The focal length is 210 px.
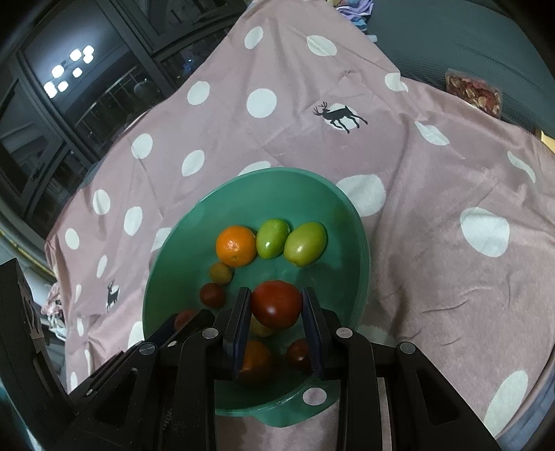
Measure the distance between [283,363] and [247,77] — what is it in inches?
20.33

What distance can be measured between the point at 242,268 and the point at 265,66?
419 millimetres

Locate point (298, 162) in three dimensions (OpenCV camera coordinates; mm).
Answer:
(34, -119, 318)

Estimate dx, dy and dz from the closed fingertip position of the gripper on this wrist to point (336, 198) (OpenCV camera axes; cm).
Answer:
(4.1, -6.5, 1.8)

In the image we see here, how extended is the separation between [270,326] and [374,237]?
13.9 cm

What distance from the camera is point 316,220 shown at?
8.01 inches

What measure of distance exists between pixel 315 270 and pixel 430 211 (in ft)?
0.464

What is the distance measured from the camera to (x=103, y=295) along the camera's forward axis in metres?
0.373

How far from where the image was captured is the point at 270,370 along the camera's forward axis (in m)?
0.149

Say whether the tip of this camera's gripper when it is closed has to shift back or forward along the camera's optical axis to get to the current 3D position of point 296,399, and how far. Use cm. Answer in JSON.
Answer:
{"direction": "back", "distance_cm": 4.9}

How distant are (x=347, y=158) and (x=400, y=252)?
16.9 cm

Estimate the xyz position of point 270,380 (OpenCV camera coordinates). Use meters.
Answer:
(-0.006, 0.116, 0.148)

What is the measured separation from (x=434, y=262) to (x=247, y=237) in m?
0.189

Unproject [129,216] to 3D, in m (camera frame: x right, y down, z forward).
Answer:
(-0.358, -0.053, 0.429)

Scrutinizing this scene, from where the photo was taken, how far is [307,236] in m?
0.192

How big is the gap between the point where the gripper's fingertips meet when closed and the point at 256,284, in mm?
98

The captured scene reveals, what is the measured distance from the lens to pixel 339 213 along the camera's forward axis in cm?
15.8

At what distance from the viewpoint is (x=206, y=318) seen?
0.141 metres

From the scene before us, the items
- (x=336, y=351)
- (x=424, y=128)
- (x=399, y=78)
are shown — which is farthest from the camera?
(x=399, y=78)

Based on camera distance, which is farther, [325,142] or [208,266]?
[325,142]

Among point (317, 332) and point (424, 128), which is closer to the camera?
point (317, 332)

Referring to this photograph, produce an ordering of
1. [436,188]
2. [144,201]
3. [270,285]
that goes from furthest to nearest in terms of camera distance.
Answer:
[144,201] > [436,188] > [270,285]

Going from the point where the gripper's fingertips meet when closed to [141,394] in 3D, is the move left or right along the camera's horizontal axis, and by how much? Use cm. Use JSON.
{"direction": "left", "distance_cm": 4.2}

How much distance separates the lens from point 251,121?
0.398 m

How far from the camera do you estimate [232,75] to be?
38.5 cm

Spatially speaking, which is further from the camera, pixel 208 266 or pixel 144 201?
pixel 144 201

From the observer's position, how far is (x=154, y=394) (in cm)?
4.9
